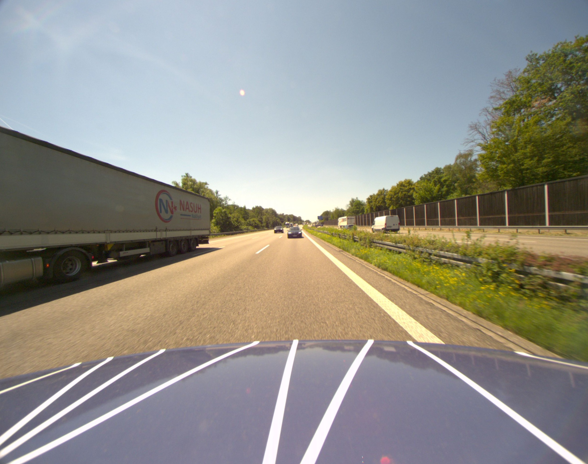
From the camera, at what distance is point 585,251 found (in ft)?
32.8

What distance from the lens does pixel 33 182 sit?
601 cm

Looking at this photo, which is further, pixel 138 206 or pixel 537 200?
pixel 537 200

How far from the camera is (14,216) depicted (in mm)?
5571

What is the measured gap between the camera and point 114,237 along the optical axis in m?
8.66

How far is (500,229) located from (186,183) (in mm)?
64276

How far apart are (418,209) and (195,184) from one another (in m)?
56.1

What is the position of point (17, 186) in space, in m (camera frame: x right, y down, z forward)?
(-7.01, -1.15, 5.66)

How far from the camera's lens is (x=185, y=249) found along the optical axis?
14323mm

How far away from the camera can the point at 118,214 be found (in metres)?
8.84

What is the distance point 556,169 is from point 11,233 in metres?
37.1

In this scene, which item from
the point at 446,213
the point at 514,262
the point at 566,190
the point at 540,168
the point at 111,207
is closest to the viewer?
the point at 514,262

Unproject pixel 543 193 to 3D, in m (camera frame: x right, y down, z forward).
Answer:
(24.37, -3.75, 21.41)

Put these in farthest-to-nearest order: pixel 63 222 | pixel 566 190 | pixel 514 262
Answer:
1. pixel 566 190
2. pixel 63 222
3. pixel 514 262

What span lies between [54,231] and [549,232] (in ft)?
114

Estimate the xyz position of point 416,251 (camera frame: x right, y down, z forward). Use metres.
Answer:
(4.11, 0.66, 7.40)

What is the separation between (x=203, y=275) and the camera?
7.97 m

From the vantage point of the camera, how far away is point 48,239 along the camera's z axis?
636 cm

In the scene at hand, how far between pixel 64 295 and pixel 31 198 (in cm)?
270

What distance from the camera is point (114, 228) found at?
28.2ft

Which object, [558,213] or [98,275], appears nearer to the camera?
[98,275]

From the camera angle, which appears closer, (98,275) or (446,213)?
(98,275)

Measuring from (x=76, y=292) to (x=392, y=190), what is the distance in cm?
5870
